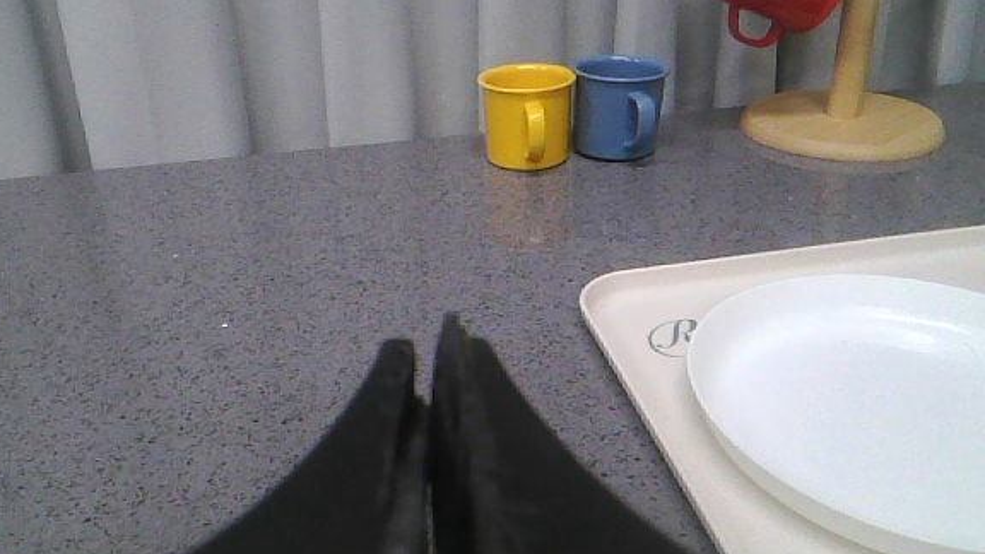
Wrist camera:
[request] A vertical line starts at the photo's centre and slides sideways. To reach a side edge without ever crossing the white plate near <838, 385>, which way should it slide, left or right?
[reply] Left
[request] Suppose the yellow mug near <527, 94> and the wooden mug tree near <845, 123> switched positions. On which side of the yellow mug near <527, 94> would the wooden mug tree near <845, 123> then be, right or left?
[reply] Left
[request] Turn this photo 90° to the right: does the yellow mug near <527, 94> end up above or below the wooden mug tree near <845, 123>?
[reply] Above
